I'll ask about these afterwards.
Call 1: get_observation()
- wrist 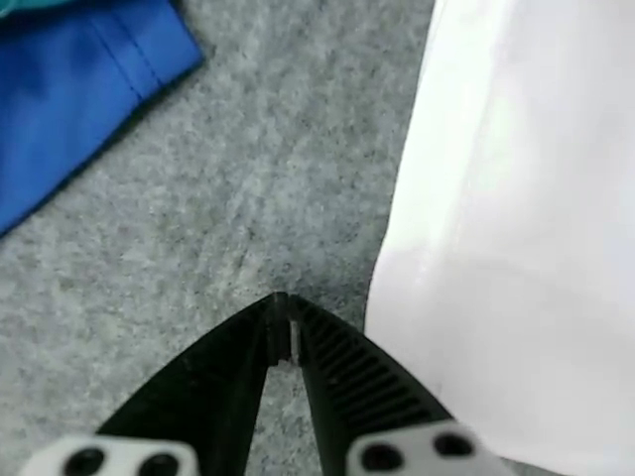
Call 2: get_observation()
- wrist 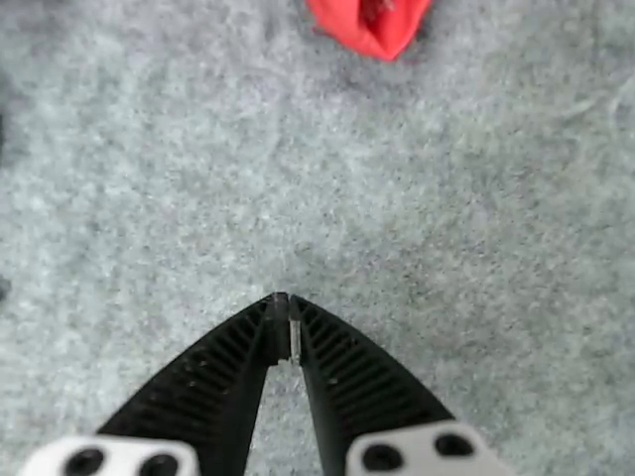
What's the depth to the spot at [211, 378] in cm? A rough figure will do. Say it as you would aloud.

nine centimetres

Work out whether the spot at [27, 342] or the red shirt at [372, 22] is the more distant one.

the spot at [27, 342]

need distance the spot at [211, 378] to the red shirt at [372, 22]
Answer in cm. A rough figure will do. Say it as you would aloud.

eight centimetres

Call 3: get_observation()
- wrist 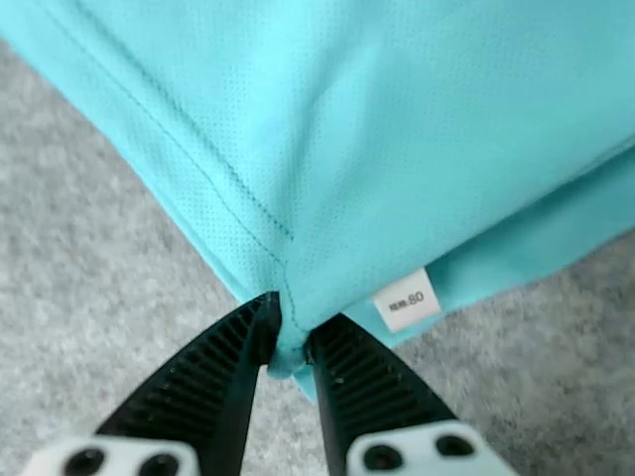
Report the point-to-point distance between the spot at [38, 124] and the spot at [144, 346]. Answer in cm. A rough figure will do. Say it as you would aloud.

seven centimetres

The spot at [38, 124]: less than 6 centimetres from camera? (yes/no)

no

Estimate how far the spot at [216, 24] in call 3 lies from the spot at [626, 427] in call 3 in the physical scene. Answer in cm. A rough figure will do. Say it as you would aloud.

seventeen centimetres

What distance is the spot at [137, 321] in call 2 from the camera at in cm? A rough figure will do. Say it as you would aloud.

twelve centimetres

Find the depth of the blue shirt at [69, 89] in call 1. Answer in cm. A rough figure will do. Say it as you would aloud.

eleven centimetres

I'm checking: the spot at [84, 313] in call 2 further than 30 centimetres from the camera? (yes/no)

no

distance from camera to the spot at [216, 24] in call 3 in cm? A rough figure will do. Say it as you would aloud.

eleven centimetres

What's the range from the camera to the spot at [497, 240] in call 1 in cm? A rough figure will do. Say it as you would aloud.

twelve centimetres

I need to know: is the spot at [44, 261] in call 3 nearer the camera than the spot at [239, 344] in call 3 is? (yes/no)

no

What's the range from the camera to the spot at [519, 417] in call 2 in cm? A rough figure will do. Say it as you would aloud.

thirteen centimetres

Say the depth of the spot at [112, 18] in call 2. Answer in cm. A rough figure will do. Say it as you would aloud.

eleven centimetres

